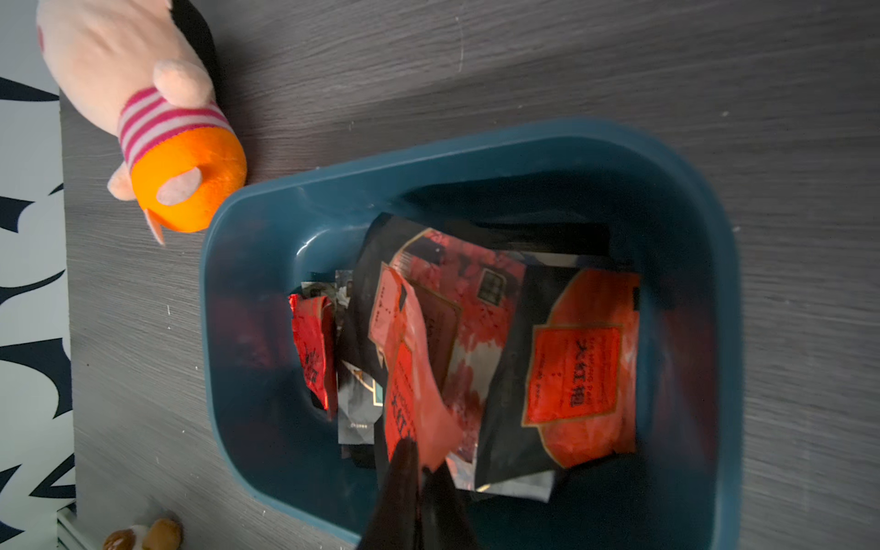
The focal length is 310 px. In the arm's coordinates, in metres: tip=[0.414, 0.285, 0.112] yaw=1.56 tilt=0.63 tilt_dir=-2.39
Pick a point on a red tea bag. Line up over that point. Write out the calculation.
Red tea bag: at (313, 312)
Where the gripper would land: (460, 416)
Error right in the image ≈ -0.099 m
Error up in the image ≈ 0.028 m
Image right, in the arm's axes = (cos(yaw), sin(yaw)) = (cos(1.56), sin(1.56)) = (0.011, 1.000)
Image up, in the arm's axes = (-sin(yaw), cos(yaw)) = (-1.000, 0.011)
Move = error right × image right + error up × image up = -0.099 × (0.011, 1.000) + 0.028 × (-1.000, 0.011) = (-0.029, -0.099) m
Target = tip + move = (0.414, 0.285) + (-0.029, -0.099) = (0.385, 0.186) m
Distance to move = √((-0.029)² + (-0.099)²) = 0.103 m
Lined up already (within 0.02 m)? 0.103 ≥ 0.02, so no
